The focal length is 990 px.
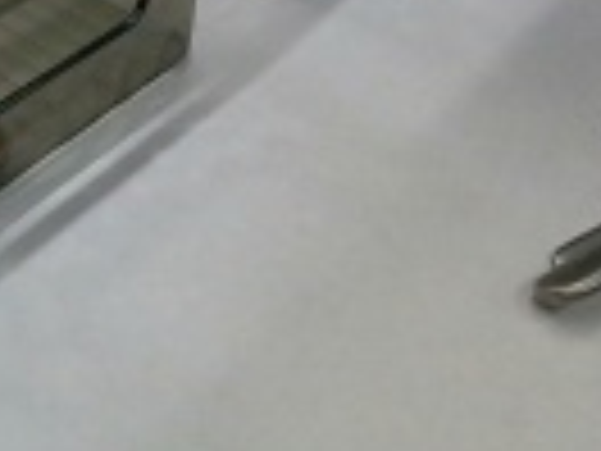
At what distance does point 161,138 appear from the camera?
314mm

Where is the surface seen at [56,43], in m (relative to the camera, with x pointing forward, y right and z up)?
(0.333, -0.082, 0.061)

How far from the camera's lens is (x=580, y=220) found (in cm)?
32.3

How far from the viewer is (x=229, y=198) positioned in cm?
30.2

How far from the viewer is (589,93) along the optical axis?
0.37 metres

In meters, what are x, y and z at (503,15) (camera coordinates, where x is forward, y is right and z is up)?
(0.397, 0.075, 0.078)

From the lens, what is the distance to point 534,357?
0.28m

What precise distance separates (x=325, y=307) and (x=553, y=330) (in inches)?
2.59

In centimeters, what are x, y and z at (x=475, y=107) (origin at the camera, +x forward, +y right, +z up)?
(35.4, 5.9, 3.9)

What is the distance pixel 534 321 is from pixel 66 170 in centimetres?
14.4

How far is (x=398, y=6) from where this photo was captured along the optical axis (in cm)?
38.9

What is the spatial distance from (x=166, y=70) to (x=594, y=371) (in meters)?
0.16

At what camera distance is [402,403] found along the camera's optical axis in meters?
0.26

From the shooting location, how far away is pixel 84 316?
260 mm

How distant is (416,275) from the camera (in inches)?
11.57
